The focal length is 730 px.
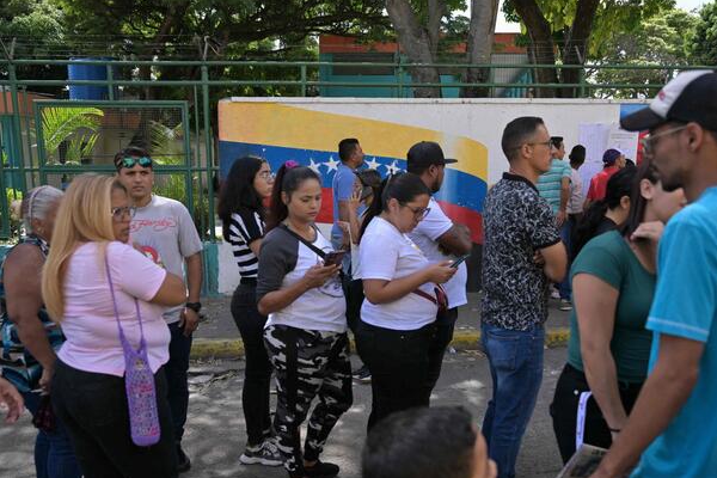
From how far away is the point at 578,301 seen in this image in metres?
2.36

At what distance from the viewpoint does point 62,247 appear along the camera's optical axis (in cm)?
280

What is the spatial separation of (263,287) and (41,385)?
110 centimetres

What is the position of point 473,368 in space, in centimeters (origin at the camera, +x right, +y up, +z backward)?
(102, -115, -634)

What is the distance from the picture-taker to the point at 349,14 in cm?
2197

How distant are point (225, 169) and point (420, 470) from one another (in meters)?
7.22

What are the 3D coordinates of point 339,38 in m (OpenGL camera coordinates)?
(-0.61, 6.81, -25.18)

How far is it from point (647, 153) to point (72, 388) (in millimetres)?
2203

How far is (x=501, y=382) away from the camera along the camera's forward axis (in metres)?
3.49

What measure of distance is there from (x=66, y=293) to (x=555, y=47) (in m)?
12.4

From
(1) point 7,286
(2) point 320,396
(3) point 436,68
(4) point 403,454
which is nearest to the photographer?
(4) point 403,454

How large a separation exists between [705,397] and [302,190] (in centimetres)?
236

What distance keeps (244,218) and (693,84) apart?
3.09 metres

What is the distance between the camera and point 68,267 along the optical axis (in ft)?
9.12

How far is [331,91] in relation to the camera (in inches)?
559

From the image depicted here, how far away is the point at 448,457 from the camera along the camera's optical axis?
1.53 meters

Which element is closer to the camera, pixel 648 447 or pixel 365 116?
pixel 648 447

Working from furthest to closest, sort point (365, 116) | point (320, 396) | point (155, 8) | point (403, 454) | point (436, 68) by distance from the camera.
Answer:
1. point (155, 8)
2. point (436, 68)
3. point (365, 116)
4. point (320, 396)
5. point (403, 454)

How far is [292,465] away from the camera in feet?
12.5

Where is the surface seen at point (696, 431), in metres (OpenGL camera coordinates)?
(0.81, -0.47, -1.68)

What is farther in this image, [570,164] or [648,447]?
[570,164]

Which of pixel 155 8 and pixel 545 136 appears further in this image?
pixel 155 8

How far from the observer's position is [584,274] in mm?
2354
